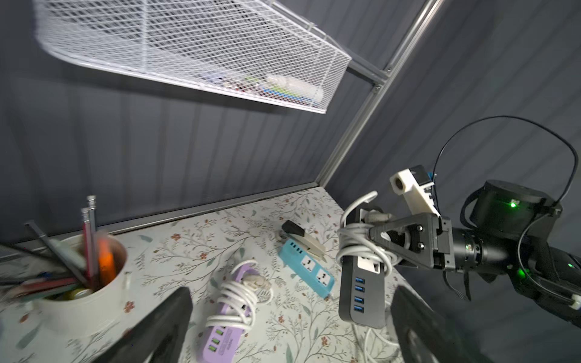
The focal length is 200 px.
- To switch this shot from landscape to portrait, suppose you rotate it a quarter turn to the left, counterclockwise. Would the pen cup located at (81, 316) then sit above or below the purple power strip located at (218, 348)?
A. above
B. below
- B
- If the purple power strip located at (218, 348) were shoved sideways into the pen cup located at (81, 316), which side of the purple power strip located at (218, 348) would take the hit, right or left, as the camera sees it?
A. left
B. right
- A
